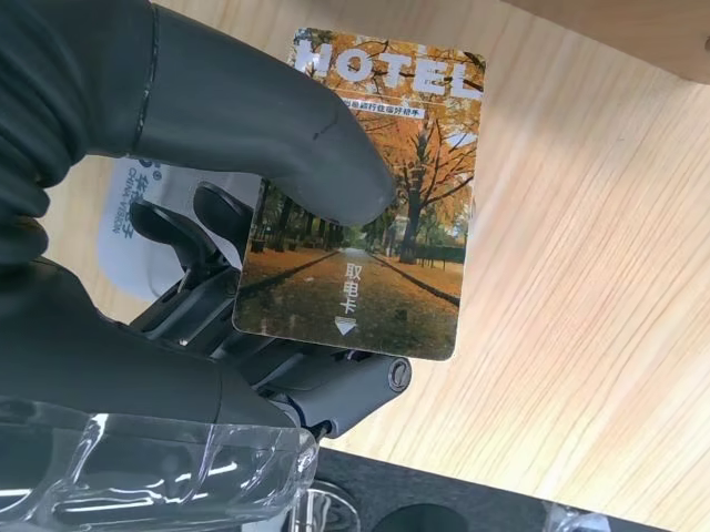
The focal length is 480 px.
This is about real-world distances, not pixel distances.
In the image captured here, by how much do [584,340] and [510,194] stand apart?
8.8 cm

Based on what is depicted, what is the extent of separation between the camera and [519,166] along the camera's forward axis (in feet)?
0.638

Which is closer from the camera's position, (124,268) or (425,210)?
(425,210)

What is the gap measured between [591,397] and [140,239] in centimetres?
22.9

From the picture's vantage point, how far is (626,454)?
0.266 metres

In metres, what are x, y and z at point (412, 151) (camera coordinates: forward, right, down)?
(0.127, 0.015, -0.030)

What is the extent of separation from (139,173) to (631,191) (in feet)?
0.645

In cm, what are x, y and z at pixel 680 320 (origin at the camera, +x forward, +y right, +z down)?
(22.8, 16.1, 2.7)

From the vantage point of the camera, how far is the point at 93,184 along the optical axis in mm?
189

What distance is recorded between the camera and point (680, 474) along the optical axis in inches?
10.88

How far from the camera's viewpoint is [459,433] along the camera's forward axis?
0.249 metres

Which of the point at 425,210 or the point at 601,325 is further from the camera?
the point at 601,325

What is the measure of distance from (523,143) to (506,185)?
0.018m

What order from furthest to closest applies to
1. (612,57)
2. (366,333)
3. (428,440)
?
(428,440), (612,57), (366,333)

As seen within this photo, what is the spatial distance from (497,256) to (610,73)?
84mm

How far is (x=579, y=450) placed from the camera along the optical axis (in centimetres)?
26.2

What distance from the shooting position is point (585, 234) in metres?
0.207

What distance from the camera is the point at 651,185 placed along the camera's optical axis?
20.0 cm

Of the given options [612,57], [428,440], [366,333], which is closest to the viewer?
[366,333]

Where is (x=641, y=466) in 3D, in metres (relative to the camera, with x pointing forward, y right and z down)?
(0.270, 0.168, 0.117)

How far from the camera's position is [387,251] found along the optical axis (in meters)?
0.124

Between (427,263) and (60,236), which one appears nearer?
(427,263)

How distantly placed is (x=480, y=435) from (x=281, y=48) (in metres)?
0.208
